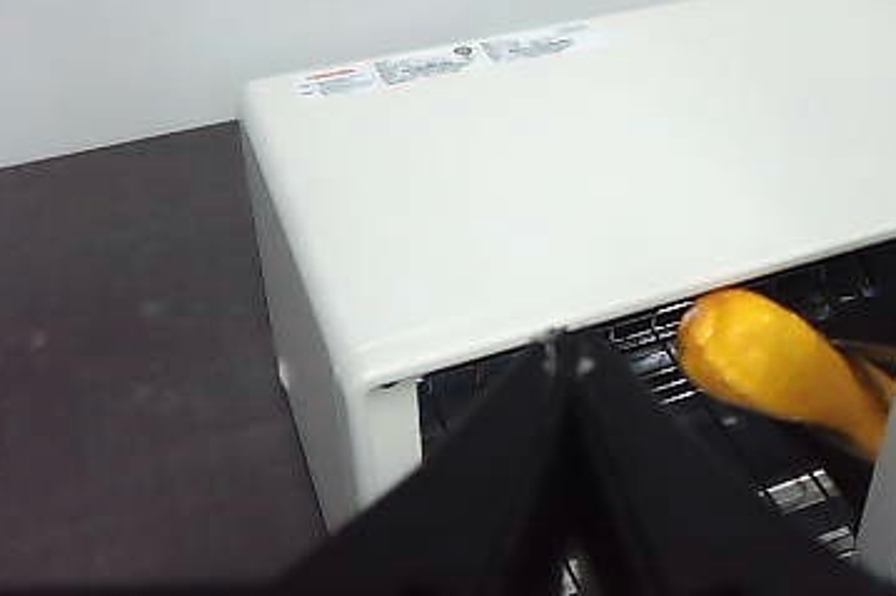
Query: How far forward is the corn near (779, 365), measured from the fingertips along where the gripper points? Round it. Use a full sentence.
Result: The along-axis distance from the fingertips to the corn near (779, 365) works out to 20 centimetres.
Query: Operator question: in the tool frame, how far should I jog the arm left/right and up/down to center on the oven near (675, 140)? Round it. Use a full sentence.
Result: To center the oven near (675, 140) on the tool axis, the gripper moves 4 centimetres right and 10 centimetres down.
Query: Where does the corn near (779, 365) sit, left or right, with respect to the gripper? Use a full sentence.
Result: The side of the gripper that the corn near (779, 365) is on is the right.
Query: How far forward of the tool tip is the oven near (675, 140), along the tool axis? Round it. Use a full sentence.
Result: The along-axis distance from the fingertips to the oven near (675, 140) works out to 35 centimetres.
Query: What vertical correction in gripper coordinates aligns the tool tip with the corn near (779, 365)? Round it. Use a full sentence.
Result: The up/down offset of the corn near (779, 365) from the tool axis, in the end effector's frame, is 12 centimetres down.
